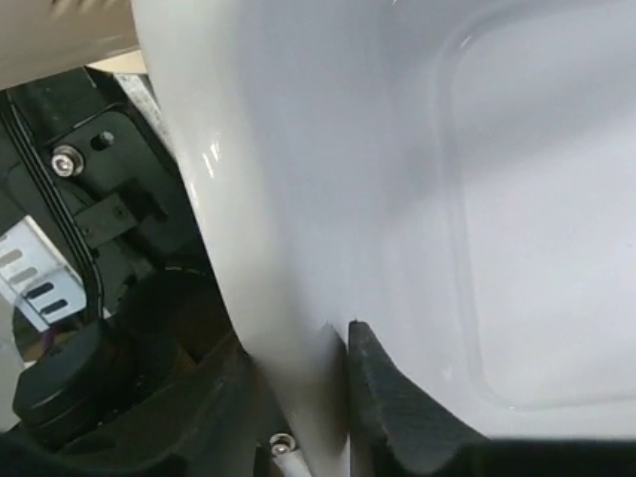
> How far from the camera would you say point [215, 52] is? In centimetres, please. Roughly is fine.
9 cm
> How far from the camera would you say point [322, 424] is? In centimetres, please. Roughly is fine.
13 cm
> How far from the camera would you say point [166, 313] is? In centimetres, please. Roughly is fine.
23 cm
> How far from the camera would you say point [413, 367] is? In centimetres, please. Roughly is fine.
29 cm
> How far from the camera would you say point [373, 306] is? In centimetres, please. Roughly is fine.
26 cm
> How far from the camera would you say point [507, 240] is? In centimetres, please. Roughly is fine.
26 cm
